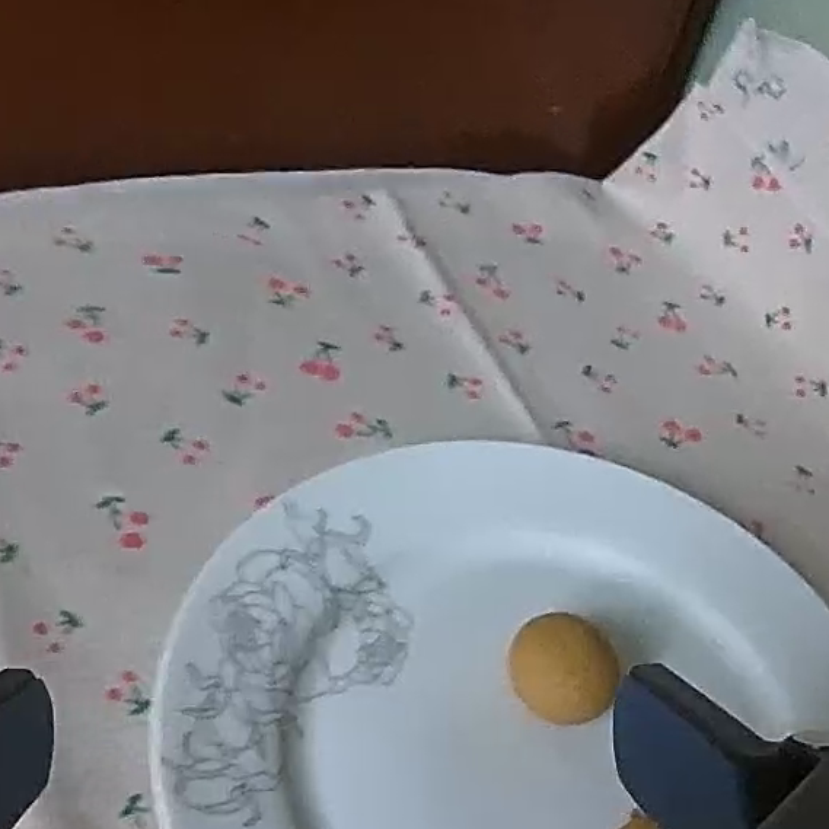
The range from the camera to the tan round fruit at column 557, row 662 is 0.26 metres.
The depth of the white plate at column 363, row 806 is 0.24 metres.
